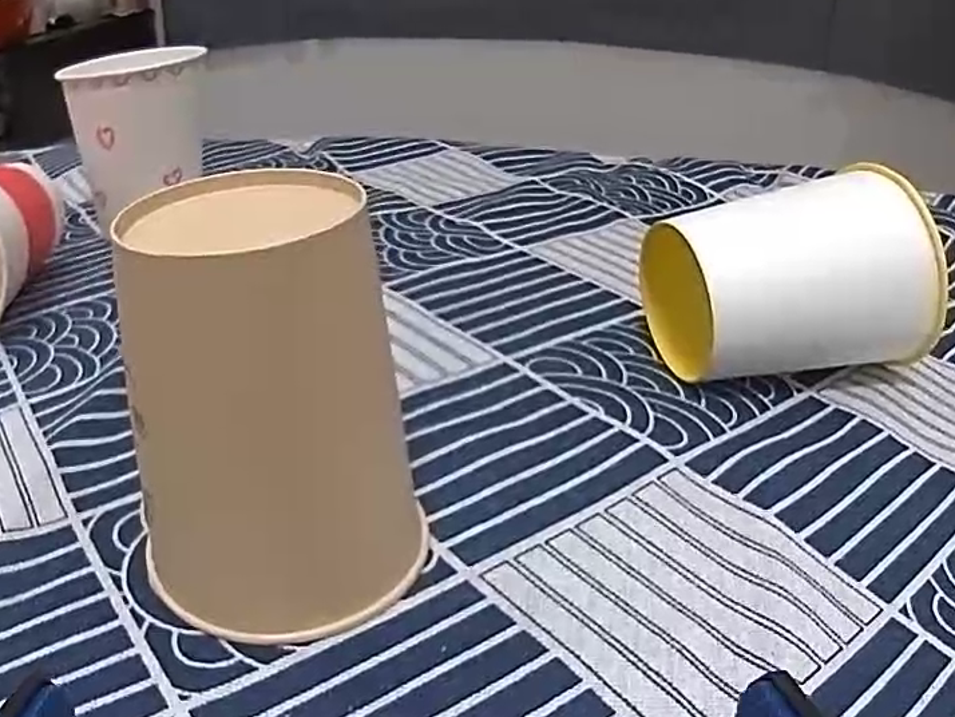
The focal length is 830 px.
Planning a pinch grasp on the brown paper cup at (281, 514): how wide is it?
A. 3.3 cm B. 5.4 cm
B

